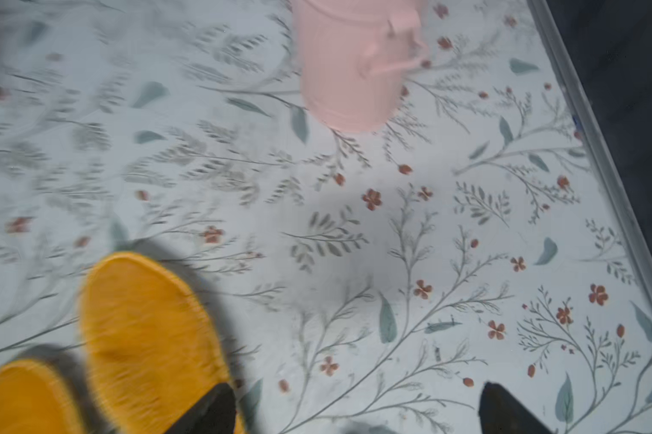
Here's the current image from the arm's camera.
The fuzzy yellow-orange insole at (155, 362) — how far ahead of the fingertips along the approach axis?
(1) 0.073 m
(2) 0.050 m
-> (1) 0.073 m
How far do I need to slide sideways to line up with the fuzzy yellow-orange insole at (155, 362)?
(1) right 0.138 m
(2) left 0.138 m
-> (2) left 0.138 m
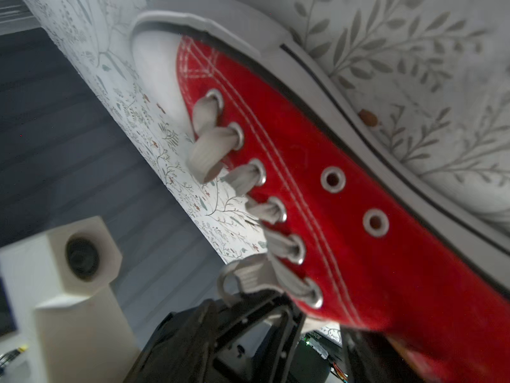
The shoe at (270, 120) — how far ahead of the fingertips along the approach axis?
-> 0.019 m
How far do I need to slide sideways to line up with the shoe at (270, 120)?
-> left 0.005 m
